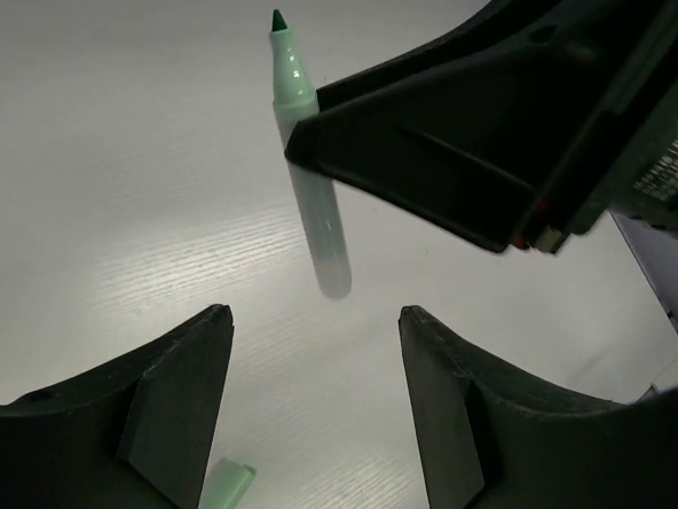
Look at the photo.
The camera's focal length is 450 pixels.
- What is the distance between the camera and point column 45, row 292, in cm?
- Roughly 30.8 centimeters from the viewpoint.
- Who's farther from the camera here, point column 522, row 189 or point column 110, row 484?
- point column 522, row 189
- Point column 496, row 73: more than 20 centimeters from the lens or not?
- No.
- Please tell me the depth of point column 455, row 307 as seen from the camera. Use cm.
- Roughly 48.6 centimeters.
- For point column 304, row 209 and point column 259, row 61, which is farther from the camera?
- Point column 259, row 61, by depth.
